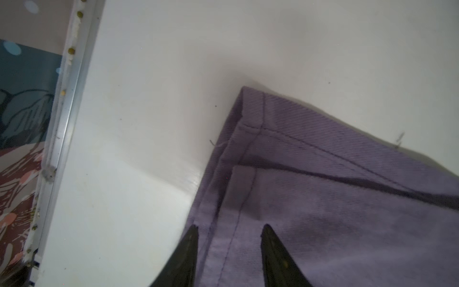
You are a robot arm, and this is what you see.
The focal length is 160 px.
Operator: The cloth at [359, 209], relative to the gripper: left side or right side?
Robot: right
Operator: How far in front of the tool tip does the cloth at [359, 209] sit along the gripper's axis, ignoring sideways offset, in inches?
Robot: approximately 0.3 in
